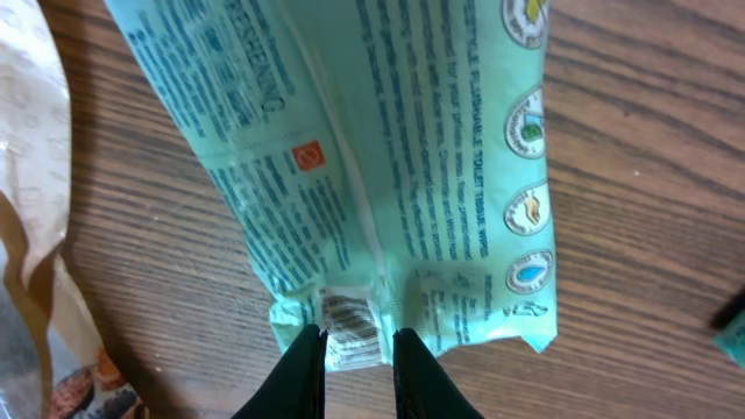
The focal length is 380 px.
Prompt: Starting at the packet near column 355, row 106 in the picture, would you move down or up to reach the barcode?
Response: down

Prompt: Is the barcode too wide to grasp if the fingers open to 3 cm?
Response: no

Prompt: Relative to the packet, is the barcode closer to or farther from the camera?
Response: farther

